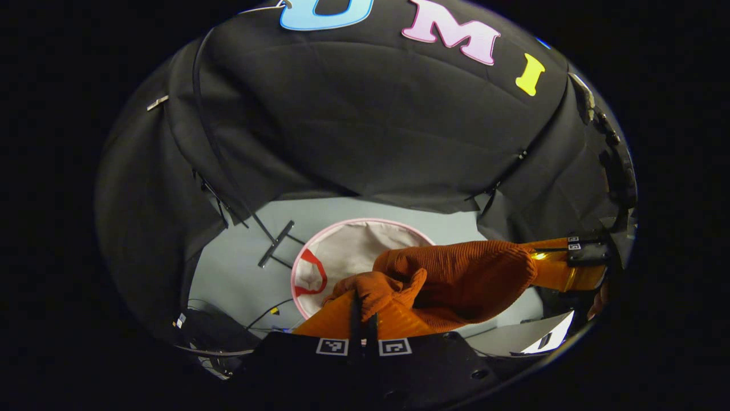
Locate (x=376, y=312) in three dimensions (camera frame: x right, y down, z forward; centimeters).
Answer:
(0.7, 7.0, 9.4)

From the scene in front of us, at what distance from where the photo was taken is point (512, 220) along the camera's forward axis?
2.329 feet

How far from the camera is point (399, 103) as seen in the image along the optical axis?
0.45m

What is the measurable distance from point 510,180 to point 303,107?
820 millimetres

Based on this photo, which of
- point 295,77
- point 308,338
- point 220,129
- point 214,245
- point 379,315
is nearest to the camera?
point 308,338

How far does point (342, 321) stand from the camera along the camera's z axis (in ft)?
0.28

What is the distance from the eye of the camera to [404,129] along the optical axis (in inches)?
21.31

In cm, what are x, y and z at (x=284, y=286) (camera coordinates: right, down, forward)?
(-36.5, 39.8, 70.5)

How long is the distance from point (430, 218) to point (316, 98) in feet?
2.78

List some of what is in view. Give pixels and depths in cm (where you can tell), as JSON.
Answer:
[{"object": "pale grey floor", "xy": [239, 273], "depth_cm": 71.7}, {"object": "round laundry hamper", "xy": [365, 245]}, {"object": "orange ribbed garment", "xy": [456, 280]}, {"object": "black cloth wall", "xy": [370, 132], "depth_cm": 55.8}]

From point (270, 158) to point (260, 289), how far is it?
686 mm

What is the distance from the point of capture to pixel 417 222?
937 mm

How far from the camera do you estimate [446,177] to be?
27.78 inches

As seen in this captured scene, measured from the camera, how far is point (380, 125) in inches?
20.98

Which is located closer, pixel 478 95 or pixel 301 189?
pixel 478 95

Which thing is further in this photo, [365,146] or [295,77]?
[365,146]

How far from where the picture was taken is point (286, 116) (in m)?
0.48

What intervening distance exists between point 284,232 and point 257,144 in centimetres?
48.7
